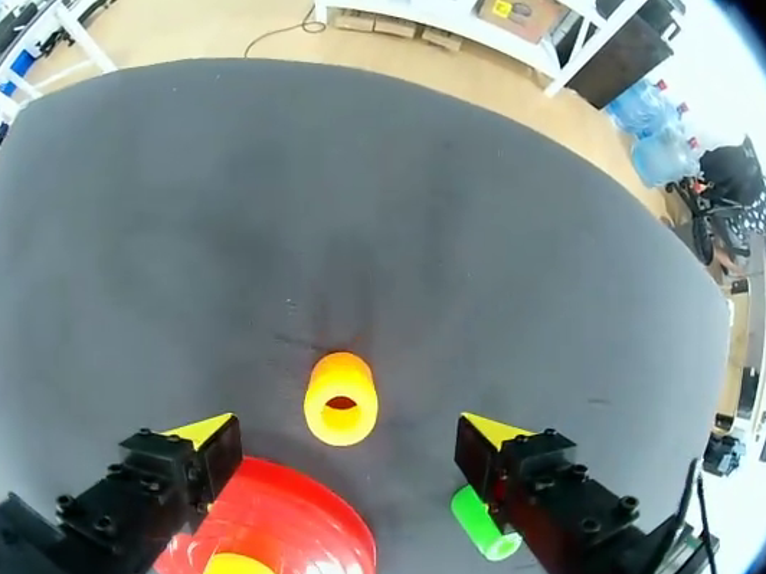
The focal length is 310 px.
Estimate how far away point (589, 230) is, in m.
0.165
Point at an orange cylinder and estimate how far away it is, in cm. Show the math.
Location: (341, 402)
Opposite edges: (305, 399), (376, 399)
Size in the image = 376 - 305 = 71 px
Actual size ~ 2.6 cm
Distance from the camera = focal length * actual size / size in the image = 310 * 2.6 / 71 = 11.4 cm
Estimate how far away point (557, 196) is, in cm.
16.4
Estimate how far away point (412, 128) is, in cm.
16.0
